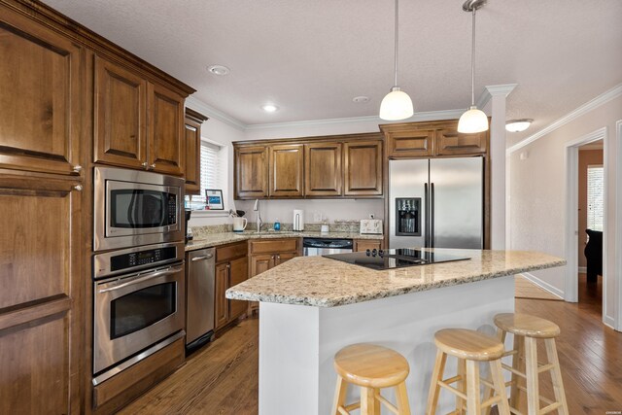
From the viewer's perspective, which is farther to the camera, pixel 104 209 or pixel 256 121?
pixel 256 121

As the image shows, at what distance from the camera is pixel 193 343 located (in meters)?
2.76

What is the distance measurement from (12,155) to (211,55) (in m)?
1.60

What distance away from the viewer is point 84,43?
1.80 m

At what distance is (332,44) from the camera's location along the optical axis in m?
2.43

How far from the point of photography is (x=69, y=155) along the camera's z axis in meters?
1.73

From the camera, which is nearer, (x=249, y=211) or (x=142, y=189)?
(x=142, y=189)

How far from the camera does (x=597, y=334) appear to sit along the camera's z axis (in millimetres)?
3213

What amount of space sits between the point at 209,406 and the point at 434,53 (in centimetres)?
298

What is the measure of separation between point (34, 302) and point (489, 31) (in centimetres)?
312

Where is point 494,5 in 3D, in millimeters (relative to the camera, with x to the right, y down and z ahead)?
(1101, -1215, 1976)

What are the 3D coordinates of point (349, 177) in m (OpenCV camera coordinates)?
(0.49, -0.38, 4.16)

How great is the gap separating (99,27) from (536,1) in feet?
9.13

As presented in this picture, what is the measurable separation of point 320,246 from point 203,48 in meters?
2.37

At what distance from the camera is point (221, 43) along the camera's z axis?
7.93 feet

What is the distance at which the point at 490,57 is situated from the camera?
2.63 m

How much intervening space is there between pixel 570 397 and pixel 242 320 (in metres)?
2.88

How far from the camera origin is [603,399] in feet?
6.97

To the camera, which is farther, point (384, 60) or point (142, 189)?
point (384, 60)

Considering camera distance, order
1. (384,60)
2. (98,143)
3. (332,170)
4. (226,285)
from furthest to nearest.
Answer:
1. (332,170)
2. (226,285)
3. (384,60)
4. (98,143)

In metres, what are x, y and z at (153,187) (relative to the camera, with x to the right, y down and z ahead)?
(-1.08, -0.14, 2.24)

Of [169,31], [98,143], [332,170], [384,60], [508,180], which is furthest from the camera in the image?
[508,180]

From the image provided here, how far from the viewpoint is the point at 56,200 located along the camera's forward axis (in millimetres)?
1679
